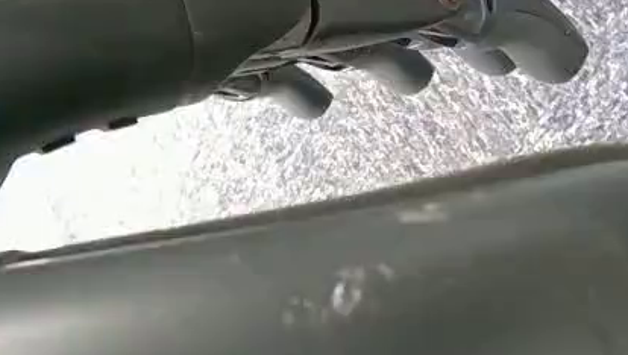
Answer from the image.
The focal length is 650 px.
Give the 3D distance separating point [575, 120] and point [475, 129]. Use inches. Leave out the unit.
5
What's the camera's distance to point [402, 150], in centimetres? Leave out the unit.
81
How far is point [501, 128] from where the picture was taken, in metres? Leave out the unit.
0.71
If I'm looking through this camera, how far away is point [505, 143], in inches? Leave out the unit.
28
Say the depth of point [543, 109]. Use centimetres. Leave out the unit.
67
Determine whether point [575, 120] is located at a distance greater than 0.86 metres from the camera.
no
